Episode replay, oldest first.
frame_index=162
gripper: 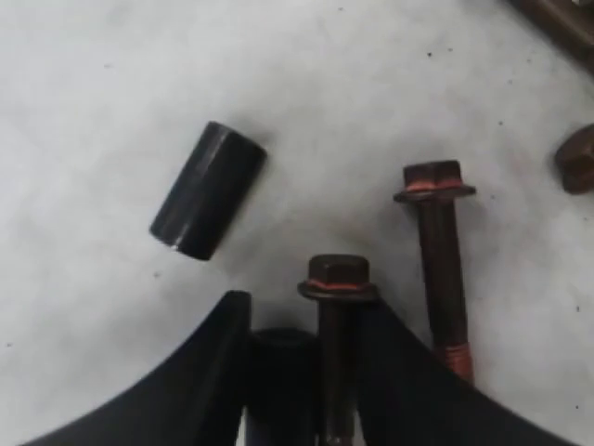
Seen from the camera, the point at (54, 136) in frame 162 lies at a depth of 0.132 metres.
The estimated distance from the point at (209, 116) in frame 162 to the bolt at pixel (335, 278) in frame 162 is 0.058 metres.
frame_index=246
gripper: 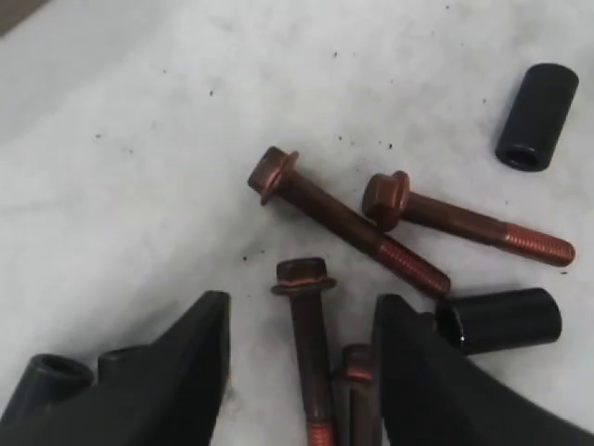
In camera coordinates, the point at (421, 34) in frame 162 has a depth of 0.130 metres.
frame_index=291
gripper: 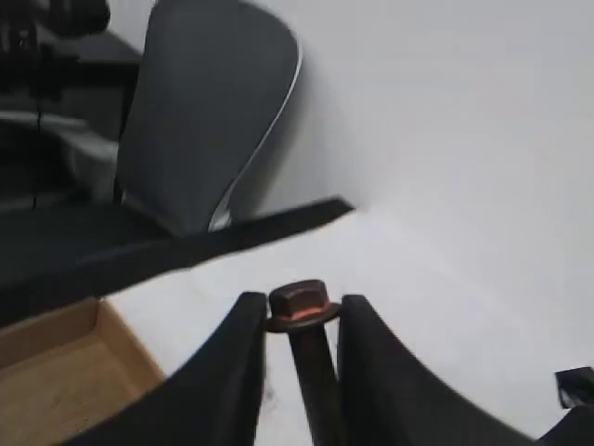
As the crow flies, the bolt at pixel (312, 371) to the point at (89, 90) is 1.291 metres.
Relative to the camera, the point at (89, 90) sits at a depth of 1.240 metres.
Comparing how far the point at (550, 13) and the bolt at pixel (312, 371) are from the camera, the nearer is the bolt at pixel (312, 371).
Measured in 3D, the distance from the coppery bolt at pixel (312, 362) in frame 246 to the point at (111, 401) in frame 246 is 0.080 metres.
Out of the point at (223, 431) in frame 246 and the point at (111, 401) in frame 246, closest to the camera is the point at (111, 401) in frame 246.
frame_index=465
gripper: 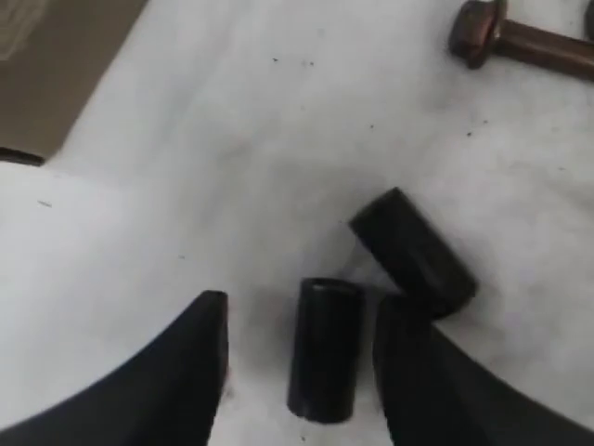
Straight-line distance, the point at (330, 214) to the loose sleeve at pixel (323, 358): 0.040 metres.
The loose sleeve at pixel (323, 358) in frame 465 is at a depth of 0.116 metres.
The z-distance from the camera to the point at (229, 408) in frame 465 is 0.132 metres.
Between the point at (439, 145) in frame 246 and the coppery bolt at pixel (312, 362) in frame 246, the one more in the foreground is the coppery bolt at pixel (312, 362) in frame 246.
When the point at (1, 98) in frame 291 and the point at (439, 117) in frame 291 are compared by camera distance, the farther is the point at (1, 98) in frame 291.
